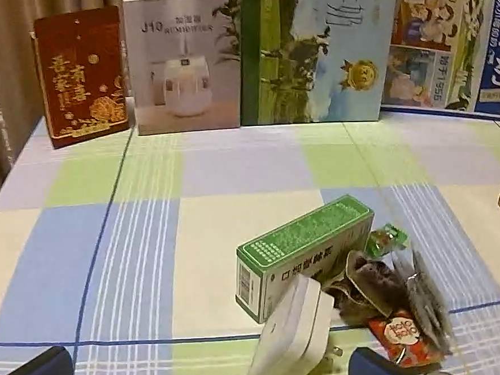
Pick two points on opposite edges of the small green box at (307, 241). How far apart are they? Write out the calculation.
Real span ≈ 12.5 cm
Edges: (235, 295), (361, 202)
Span in the image = √((361 - 235)² + (295 - 202)²) = 157 px
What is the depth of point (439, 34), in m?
0.50
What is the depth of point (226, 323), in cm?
31.3
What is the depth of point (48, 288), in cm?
34.2
